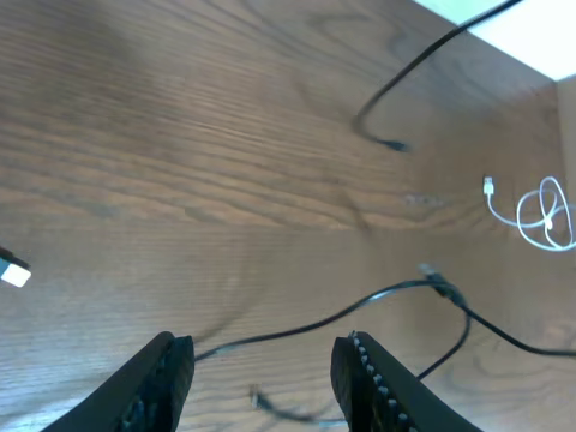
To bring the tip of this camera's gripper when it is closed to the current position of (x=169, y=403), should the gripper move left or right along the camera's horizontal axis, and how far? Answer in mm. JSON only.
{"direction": "left", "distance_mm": 19}

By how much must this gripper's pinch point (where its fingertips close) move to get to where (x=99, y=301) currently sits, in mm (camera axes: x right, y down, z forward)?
(-139, 32, 197)

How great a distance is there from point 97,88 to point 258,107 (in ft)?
0.511

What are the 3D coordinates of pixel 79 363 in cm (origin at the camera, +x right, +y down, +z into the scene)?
(-15.5, 10.9, 27.9)

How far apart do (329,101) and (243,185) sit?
0.162m

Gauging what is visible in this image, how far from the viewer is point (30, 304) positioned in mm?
264

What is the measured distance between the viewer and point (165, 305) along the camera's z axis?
32.2 cm

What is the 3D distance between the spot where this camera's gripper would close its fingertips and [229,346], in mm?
276

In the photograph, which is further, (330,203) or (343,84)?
(343,84)

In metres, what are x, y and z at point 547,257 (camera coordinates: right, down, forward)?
(0.490, 0.078, 0.762)

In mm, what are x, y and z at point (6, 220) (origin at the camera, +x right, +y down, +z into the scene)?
(-199, 3, 261)

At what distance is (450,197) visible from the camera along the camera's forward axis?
1.937 ft

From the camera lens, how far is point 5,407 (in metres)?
0.250

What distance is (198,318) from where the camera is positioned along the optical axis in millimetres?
338

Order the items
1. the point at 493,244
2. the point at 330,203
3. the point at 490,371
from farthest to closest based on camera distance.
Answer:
1. the point at 493,244
2. the point at 490,371
3. the point at 330,203

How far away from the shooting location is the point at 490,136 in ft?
2.240

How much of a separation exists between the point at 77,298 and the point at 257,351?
16.9cm

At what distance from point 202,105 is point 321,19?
20.7cm

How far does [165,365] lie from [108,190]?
0.845 feet

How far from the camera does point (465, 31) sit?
0.674 metres

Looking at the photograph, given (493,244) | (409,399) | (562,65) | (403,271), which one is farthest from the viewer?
(562,65)

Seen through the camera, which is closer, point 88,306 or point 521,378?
point 88,306

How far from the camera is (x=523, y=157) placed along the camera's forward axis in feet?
2.463

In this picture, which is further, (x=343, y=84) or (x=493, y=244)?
(x=493, y=244)

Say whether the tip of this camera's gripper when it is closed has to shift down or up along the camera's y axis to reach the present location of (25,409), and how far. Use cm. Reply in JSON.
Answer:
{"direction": "down", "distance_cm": 10.0}

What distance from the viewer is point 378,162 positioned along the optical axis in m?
0.503

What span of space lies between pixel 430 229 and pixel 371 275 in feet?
0.445
